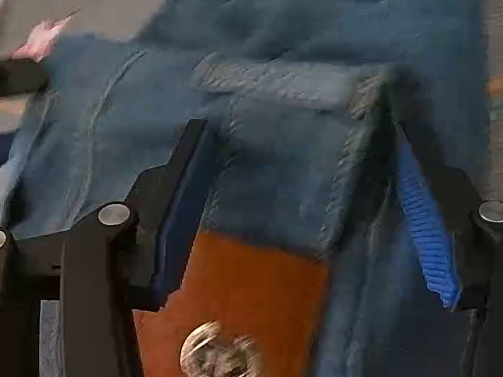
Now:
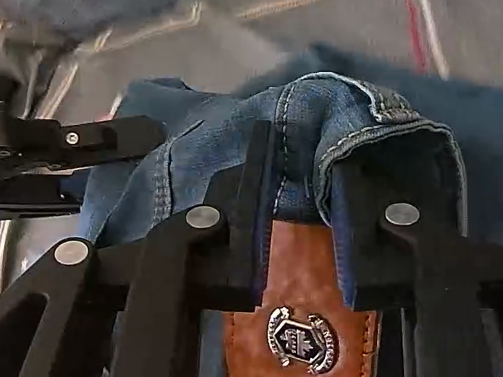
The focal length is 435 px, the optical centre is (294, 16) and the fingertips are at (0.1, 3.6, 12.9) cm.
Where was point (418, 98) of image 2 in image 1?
[346, 17]
